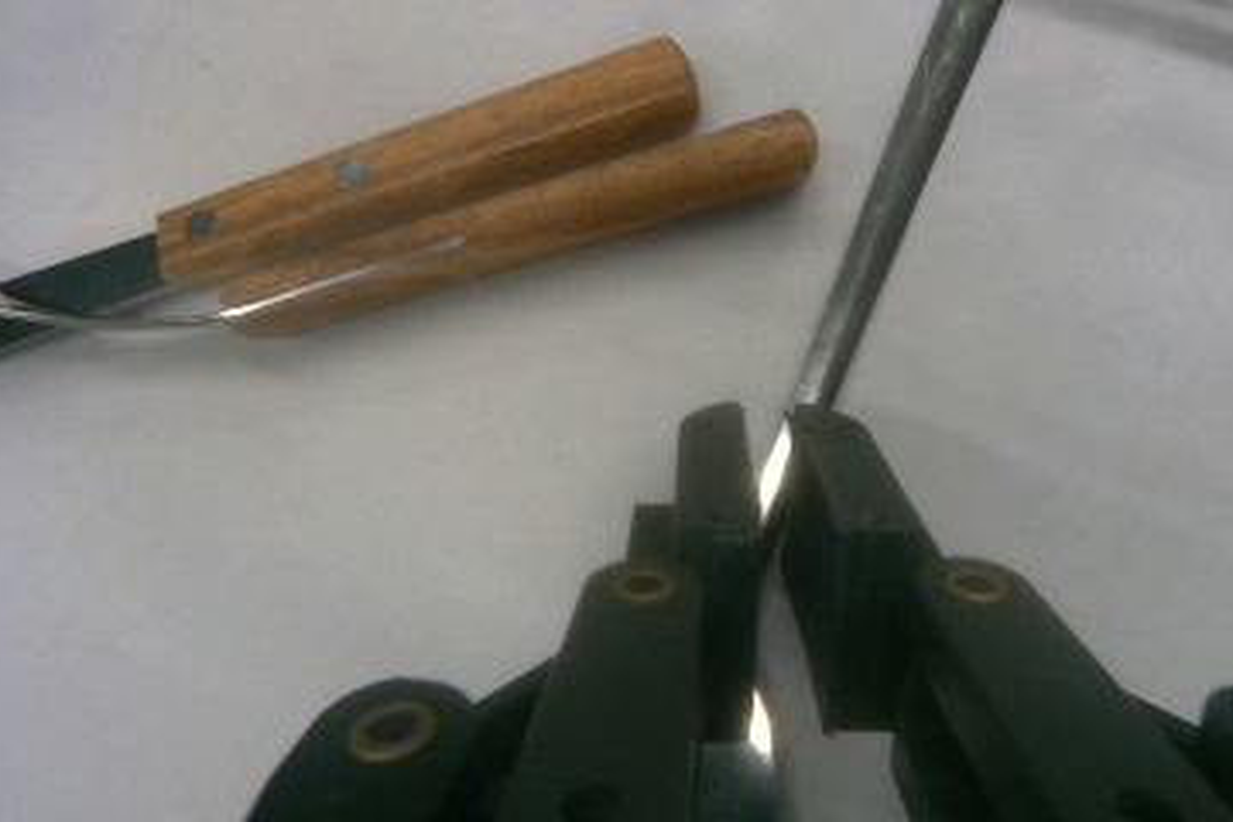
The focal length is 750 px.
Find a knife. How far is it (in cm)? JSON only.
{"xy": [614, 104], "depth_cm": 12.6}
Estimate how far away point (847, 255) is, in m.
0.126
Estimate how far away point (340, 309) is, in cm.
12.2
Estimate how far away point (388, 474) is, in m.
0.122
